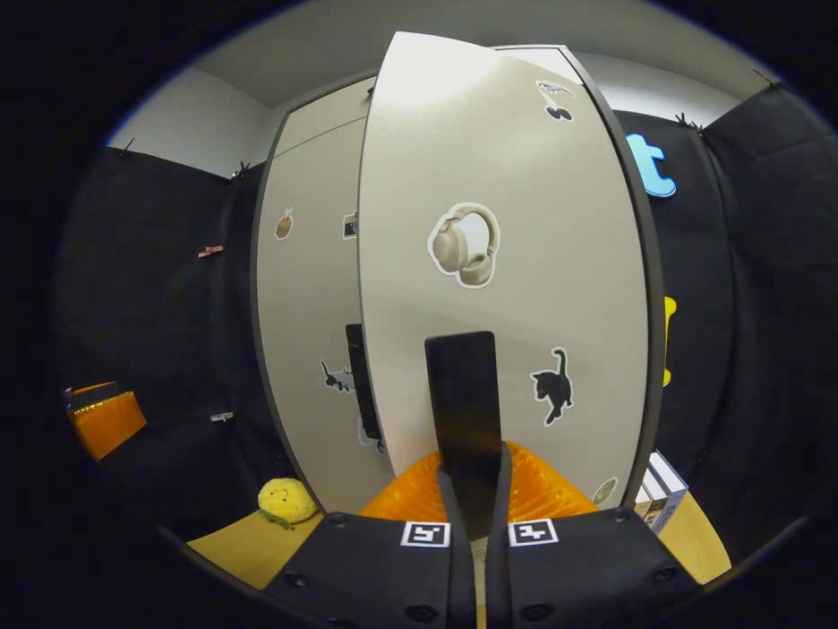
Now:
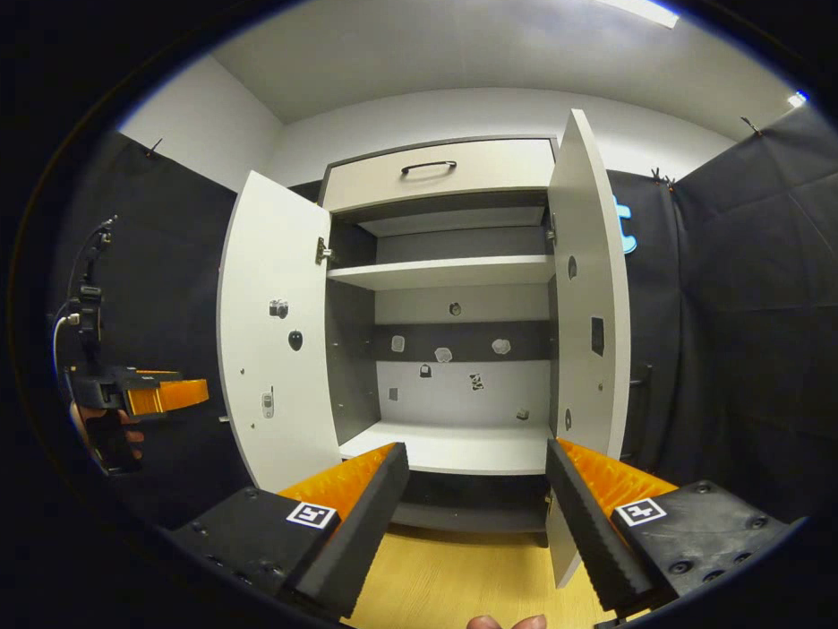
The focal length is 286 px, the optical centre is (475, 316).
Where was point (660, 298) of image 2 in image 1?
[708, 250]
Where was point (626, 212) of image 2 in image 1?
[658, 153]
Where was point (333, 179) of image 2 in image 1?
[288, 126]
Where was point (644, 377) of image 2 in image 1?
[690, 343]
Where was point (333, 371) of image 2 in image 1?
hidden
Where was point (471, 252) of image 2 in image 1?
hidden
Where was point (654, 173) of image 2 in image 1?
[680, 118]
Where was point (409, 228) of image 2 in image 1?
hidden
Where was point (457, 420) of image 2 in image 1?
hidden
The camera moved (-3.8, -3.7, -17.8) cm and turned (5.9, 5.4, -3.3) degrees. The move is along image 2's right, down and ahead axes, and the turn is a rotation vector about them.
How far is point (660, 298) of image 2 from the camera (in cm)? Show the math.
Match in image 1: (708, 250)
Lens distortion: too large to triangulate
Depth by eye ≈ 81.8 cm
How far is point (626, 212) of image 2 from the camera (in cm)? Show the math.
Match in image 1: (658, 153)
Lens distortion: too large to triangulate
Depth by eye ≈ 85.6 cm
